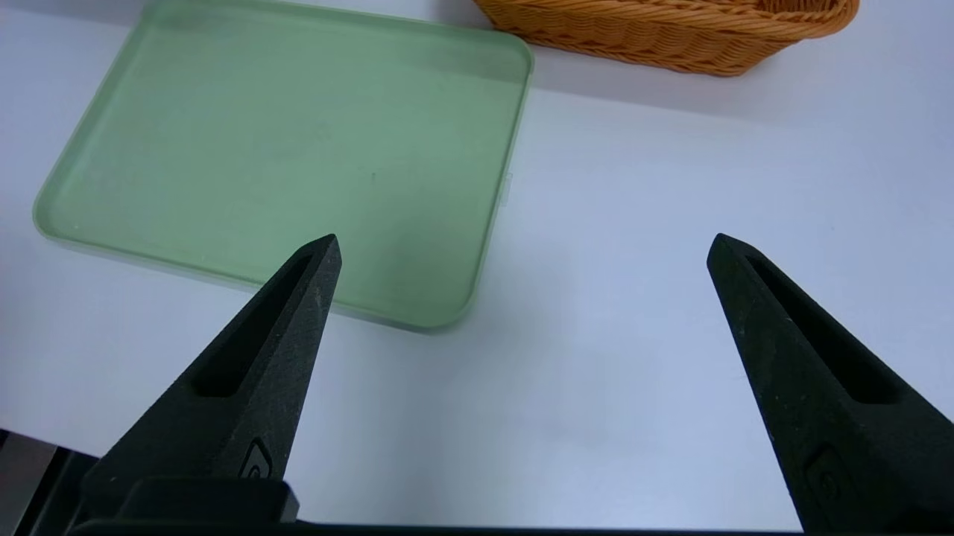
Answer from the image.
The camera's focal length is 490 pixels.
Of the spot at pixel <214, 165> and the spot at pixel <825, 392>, the spot at pixel <214, 165> is lower.
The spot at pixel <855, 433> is 27.2 cm above the work surface.
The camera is 34.8 cm above the work surface.
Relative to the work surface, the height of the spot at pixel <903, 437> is 27.4 cm.
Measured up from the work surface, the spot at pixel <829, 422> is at 26.6 cm.
